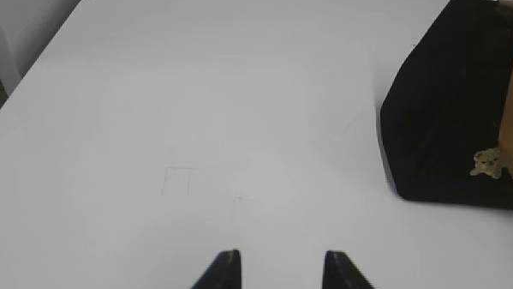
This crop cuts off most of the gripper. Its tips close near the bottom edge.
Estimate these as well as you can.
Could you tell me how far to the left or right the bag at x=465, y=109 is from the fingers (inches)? 6.7 right
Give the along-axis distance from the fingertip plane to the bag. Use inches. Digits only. 11.1
